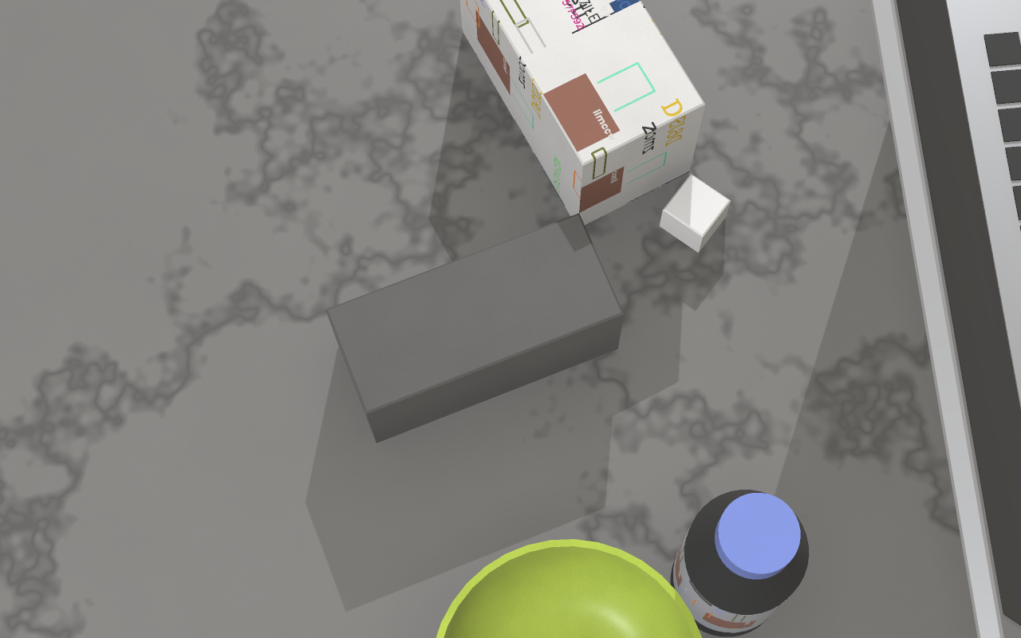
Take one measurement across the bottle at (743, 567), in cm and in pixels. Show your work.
Physical size ≈ 4.6 cm
Endpoints: (695, 518), (781, 605)
Apparent size = √((781 - 695)² + (605 - 518)²) = 122 px
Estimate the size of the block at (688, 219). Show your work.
Physical size ≈ 2.7 cm
Endpoints: (676, 238), (711, 188)
Apparent size = √((711 - 676)² + (238 - 188)²) = 61 px
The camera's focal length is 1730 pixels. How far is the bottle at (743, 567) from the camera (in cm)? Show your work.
Distance = focal length · physical size / apparent size = 1730 · 4.6 / 122 = 65.2 cm
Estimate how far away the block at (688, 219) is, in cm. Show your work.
Distance = focal length · physical size / apparent size = 1730 · 2.7 / 61 = 76.6 cm
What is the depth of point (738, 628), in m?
0.709
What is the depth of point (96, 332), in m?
0.778
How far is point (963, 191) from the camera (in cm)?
70.2
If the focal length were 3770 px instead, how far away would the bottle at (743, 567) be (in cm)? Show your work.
Distance = focal length · physical size / apparent size = 3770 · 4.6 / 122 = 142.1 cm
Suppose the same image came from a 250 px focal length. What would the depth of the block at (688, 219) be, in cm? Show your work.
Distance = focal length · physical size / apparent size = 250 · 2.7 / 61 = 11.1 cm
